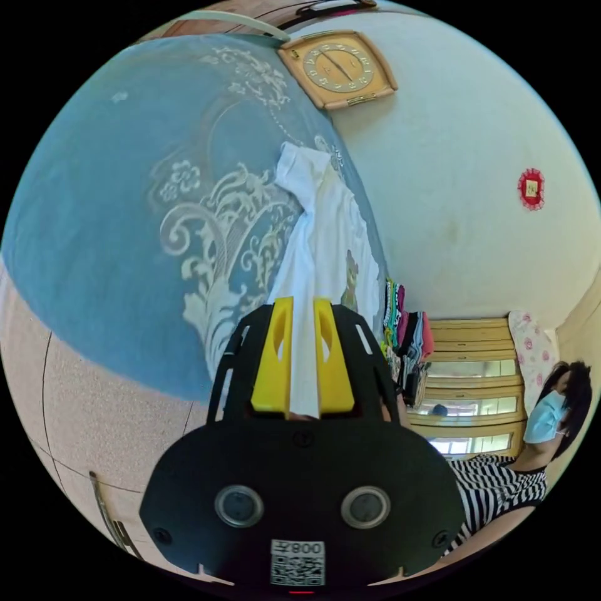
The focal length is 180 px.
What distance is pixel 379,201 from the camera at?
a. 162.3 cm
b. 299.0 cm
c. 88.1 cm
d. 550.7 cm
c
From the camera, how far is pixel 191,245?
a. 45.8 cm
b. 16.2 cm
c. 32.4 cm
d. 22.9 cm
b
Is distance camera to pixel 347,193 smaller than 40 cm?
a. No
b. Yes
a
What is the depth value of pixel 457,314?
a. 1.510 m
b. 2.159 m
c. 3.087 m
a
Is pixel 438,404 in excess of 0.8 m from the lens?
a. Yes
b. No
a
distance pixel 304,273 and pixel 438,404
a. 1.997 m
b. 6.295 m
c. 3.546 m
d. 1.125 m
a
